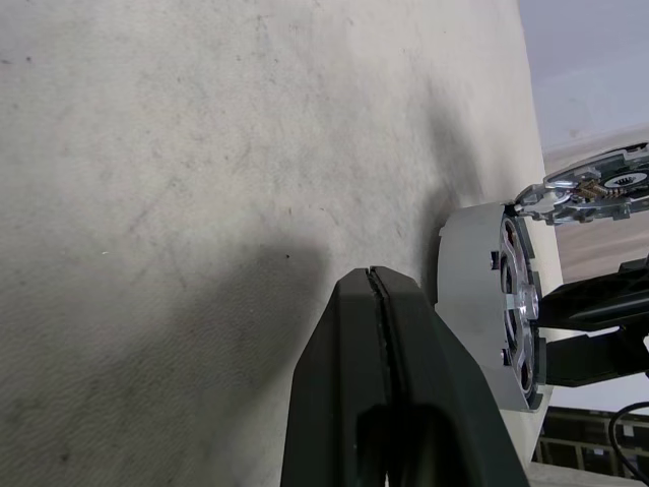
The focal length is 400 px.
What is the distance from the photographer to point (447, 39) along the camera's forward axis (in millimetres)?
244

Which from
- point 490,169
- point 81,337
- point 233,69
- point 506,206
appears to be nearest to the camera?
point 81,337

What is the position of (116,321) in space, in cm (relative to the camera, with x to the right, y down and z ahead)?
(-3.4, 1.3, 6.5)

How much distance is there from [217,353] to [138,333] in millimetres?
17

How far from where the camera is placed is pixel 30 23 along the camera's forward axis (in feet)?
0.195

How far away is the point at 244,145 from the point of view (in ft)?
0.307

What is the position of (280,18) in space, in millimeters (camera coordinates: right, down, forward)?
(-12, -63, 111)

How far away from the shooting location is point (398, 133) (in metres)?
0.167

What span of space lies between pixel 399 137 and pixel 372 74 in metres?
0.028

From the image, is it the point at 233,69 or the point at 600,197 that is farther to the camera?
the point at 600,197

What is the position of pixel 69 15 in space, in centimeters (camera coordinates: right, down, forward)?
(-4.1, -3.7, 6.4)

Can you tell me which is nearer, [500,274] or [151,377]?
[151,377]

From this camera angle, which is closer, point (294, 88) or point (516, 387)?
point (294, 88)

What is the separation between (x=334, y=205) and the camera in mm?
120

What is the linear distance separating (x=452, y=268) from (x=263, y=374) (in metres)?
0.099

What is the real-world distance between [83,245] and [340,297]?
0.045 m

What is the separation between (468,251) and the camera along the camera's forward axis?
0.161m

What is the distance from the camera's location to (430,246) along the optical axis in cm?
18.0

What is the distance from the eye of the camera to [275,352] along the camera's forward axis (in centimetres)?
9.2

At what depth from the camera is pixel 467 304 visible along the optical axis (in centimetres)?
15.5

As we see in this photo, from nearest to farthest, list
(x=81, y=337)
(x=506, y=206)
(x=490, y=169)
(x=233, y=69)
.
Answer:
(x=81, y=337), (x=233, y=69), (x=506, y=206), (x=490, y=169)

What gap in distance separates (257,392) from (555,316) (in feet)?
0.634
